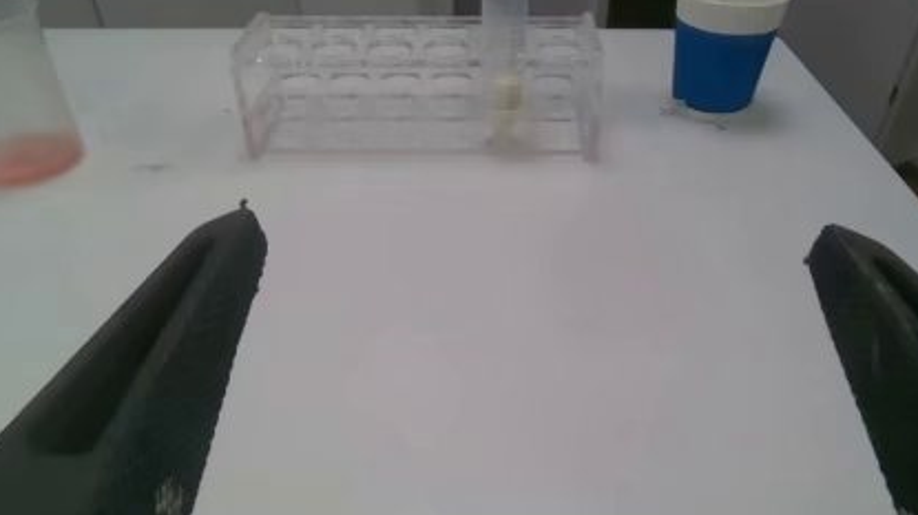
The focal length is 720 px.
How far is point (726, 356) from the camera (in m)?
0.341
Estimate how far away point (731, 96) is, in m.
0.514
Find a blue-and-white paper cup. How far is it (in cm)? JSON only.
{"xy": [726, 25], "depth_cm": 48.0}
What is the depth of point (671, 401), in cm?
32.0
